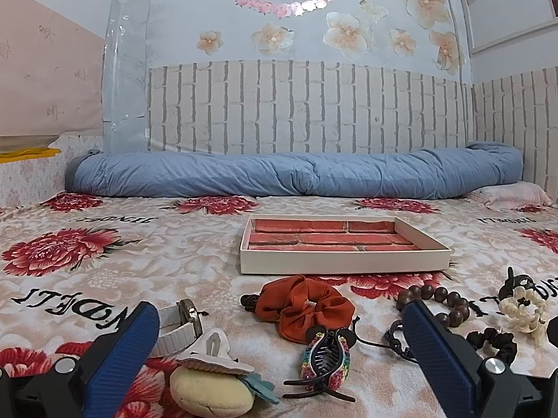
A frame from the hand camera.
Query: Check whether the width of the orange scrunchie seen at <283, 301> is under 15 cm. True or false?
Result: True
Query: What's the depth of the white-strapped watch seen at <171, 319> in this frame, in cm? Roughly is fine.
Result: Approximately 28 cm.
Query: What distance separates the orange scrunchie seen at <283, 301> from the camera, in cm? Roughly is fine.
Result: 28 cm from the camera.
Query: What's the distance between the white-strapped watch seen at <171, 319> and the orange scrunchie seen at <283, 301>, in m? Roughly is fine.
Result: They're about 0.12 m apart.
